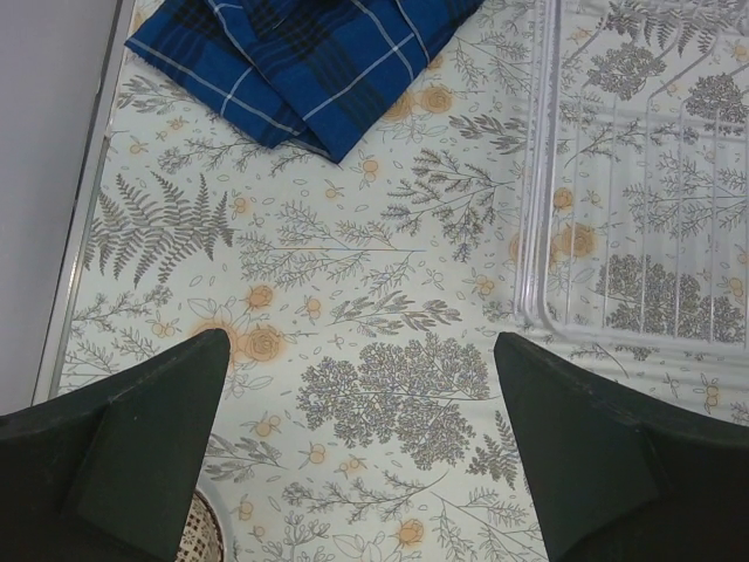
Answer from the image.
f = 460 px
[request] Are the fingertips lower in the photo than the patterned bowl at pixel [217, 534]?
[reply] no
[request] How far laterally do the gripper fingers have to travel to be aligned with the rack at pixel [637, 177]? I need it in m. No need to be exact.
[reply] right by 0.24
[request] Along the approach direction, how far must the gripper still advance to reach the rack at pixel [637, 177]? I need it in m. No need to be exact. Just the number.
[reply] 0.25
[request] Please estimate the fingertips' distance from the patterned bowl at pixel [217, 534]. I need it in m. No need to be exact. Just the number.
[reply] 0.22
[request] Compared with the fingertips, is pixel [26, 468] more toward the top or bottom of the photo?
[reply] bottom
